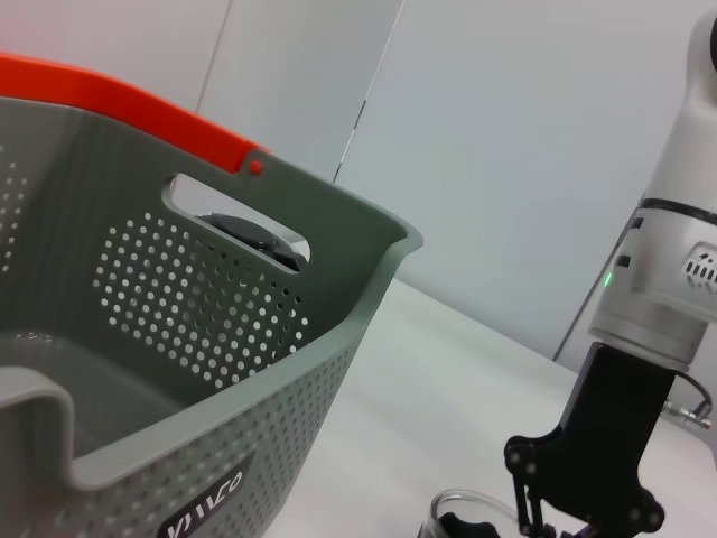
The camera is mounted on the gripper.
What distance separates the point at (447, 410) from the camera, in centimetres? 63.1 centimeters.
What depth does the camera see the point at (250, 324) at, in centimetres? 44.5 centimeters.
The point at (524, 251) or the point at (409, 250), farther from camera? The point at (524, 251).
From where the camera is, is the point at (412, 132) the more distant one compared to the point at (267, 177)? Yes.
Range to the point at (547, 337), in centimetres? 89.1 centimeters.
